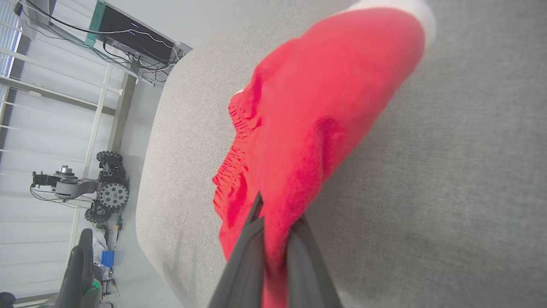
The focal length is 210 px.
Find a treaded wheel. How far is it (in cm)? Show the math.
Pixel: (114, 193)
Edge pixels: (98, 195), (128, 195)
Size in the image = 128 - 98 = 30 px
Physical size: about 22.2 cm
Distance = focal length * physical size / size in the image = 210 * 22.2 / 30 = 155.4 cm
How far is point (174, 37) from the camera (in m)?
0.81
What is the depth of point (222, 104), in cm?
31.7
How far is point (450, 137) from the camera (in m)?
0.13
